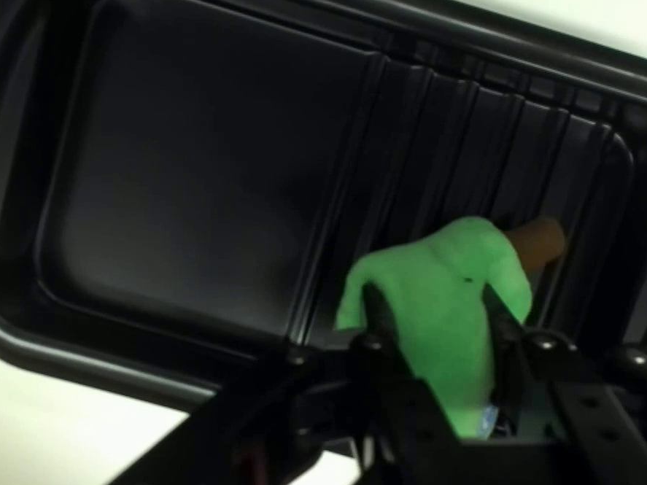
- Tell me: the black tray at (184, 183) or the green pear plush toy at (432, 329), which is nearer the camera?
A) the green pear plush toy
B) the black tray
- A)
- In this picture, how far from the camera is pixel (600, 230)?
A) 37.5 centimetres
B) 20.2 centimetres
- B)
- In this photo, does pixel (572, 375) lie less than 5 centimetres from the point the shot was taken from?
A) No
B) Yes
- A)
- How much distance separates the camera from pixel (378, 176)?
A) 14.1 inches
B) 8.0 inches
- B)
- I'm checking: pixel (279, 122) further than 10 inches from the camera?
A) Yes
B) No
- B)
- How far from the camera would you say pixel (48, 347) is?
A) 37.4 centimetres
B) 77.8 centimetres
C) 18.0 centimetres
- C)
